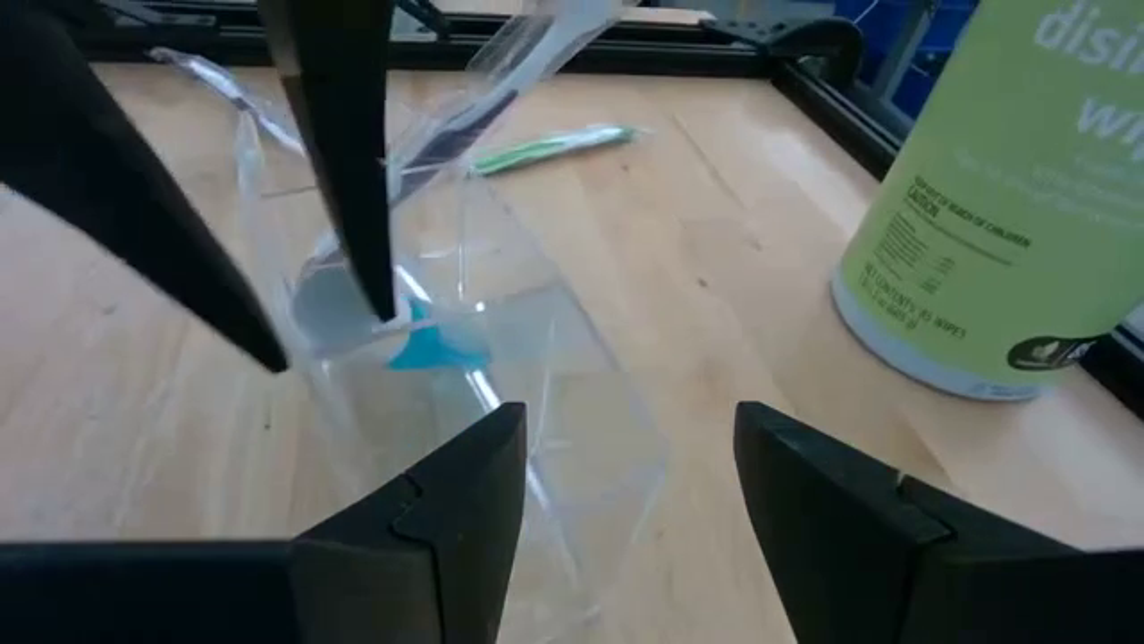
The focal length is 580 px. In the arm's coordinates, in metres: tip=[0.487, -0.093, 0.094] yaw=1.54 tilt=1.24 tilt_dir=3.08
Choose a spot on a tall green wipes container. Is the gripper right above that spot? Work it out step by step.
Tall green wipes container: pixel (991, 274)
Where the gripper would land: (581, 623)
Offset right in the image ~ 0.145 m
Offset up in the image ~ 0.102 m
Image right, in the arm's axes = (cos(yaw), sin(yaw)) = (cos(1.54), sin(1.54)) = (0.031, 1.000)
Image up, in the arm's axes = (-sin(yaw), cos(yaw)) = (-1.000, 0.031)
Move = offset right * image right + offset up * image up = 0.145 * (0.031, 1.000) + 0.102 * (-1.000, 0.031) = (-0.098, 0.148) m
New position = tip + move = (0.487, -0.093) + (-0.098, 0.148) = (0.389, 0.055) m
Distance to move = sqrt((-0.098)**2 + 0.148**2) = 0.178 m
Lined up (within 0.02 m)? 0.178 >= 0.02, so no
